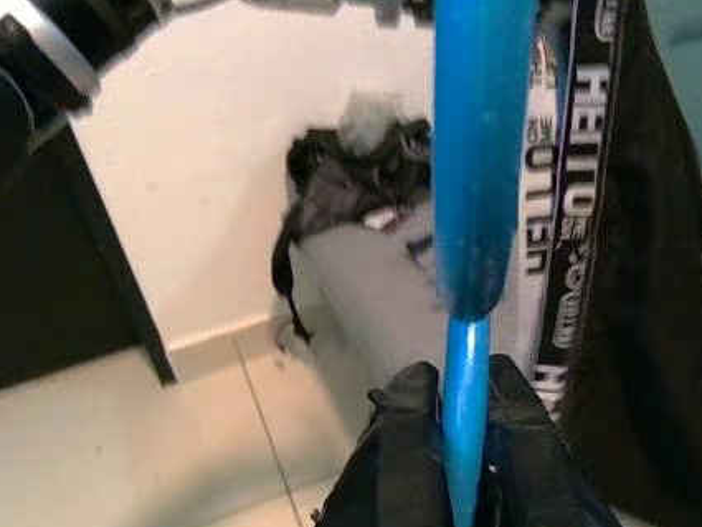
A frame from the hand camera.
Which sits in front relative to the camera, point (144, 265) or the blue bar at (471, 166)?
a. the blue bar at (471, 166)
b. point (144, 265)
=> a
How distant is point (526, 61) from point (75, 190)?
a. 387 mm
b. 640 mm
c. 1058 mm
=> c
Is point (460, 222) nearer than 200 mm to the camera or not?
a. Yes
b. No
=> a
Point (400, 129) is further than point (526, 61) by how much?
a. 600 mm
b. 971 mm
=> b
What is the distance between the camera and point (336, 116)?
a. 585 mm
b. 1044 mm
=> b
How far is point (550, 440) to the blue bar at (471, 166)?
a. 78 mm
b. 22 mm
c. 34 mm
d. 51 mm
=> c
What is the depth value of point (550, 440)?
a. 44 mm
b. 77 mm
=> b
